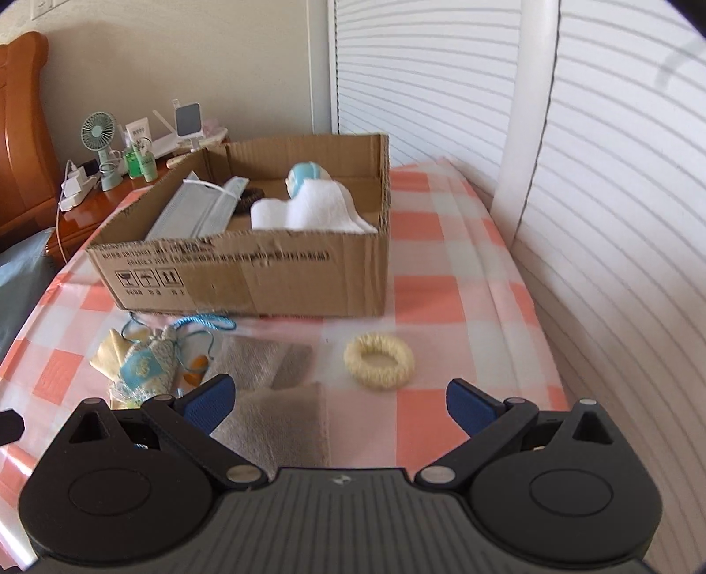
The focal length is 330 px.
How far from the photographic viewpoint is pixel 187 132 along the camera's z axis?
642 mm

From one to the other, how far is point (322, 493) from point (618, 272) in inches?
12.61

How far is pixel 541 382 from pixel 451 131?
1.381ft

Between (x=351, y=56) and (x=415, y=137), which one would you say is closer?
(x=415, y=137)

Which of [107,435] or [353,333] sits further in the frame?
[353,333]

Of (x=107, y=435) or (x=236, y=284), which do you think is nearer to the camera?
(x=107, y=435)

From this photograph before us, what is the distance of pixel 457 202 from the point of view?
386mm

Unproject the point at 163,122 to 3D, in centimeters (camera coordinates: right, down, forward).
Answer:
(-53.1, -53.0, 75.5)

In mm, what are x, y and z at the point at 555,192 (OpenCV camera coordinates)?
(221, -115, 279)

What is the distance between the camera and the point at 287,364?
21.6 cm

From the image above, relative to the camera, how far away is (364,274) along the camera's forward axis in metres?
0.22

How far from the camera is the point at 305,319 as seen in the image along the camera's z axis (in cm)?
25.8

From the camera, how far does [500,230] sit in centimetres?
37.7

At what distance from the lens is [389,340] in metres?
0.23

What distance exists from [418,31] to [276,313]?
1.778 feet

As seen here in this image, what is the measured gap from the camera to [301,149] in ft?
1.29

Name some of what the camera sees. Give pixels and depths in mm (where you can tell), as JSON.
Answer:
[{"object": "cream fuzzy ring", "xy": [379, 360]}, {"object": "white cloth", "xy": [313, 212], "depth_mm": 302}, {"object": "blue-headed toy", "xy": [305, 175], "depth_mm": 328}, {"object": "face mask", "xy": [193, 212], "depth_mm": 328}, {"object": "blue tasselled sachet", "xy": [146, 364], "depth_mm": 196}, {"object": "dark hair tie", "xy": [249, 196]}]

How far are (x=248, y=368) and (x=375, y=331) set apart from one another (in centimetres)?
9.6
